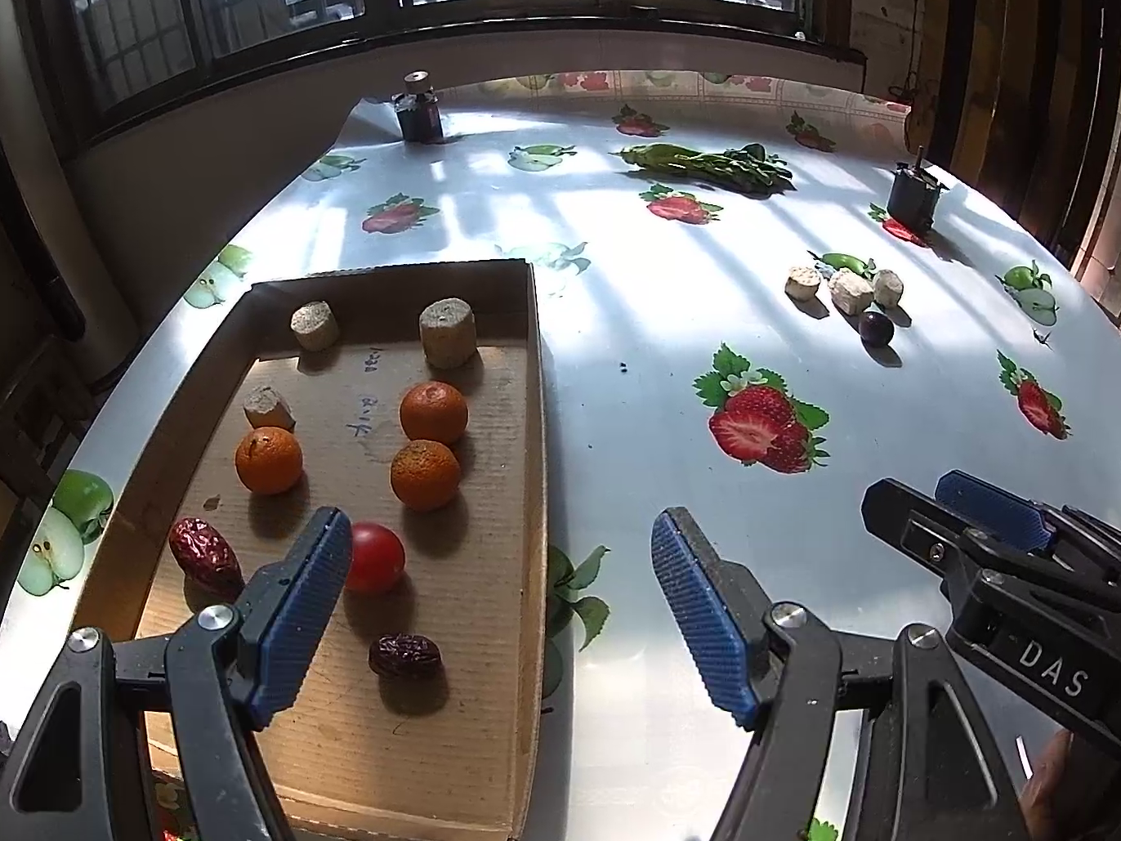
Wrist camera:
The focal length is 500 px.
Prompt: If a function returns true when its first argument is farther from the camera, does `check(the beige chunk located at x=448, y=332, the dark date located at x=398, y=656)` return true?
Response: yes

Prompt: If you slide a card upward over the picture from the bottom, which of the dark date located at x=398, y=656 or the beige chunk located at x=448, y=332 disappears sooner?
Response: the dark date

Prompt: If the camera fired its flash, would the dark date located at x=398, y=656 catch more of that light than the beige chunk located at x=448, y=332?
Response: yes

